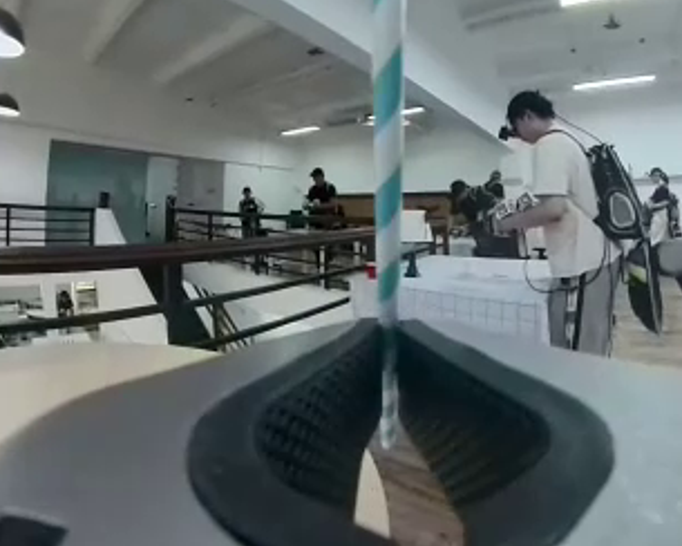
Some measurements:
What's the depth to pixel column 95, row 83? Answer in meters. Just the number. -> 5.013
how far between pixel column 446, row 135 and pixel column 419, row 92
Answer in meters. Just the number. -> 4.062
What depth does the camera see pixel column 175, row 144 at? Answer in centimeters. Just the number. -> 656.3
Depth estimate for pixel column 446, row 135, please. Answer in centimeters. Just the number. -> 621.8
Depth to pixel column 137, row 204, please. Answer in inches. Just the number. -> 258.0
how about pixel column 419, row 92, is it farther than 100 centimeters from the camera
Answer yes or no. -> Yes.
